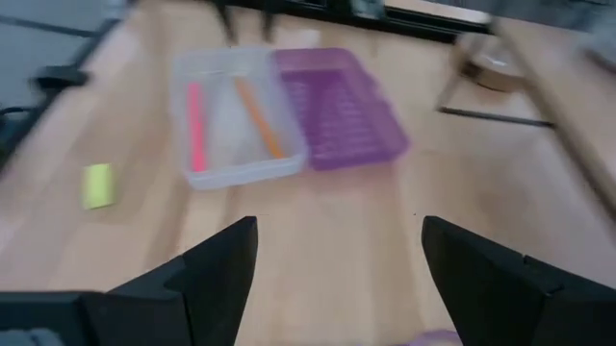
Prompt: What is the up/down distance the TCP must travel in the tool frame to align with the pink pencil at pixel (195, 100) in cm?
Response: 0.4 centimetres up

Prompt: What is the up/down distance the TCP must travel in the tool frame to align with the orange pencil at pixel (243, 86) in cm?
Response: 1.8 centimetres up

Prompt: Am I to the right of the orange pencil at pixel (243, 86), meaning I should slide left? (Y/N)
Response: Y

